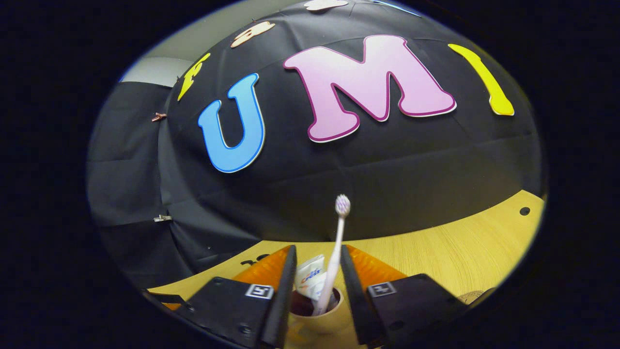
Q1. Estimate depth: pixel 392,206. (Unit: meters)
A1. 0.330 m

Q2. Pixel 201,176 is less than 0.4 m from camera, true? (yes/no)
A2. no

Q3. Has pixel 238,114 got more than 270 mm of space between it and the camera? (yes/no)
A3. yes

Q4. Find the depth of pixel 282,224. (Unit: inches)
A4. 18.5 in

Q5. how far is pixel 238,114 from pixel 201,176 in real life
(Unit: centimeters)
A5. 34.8 cm

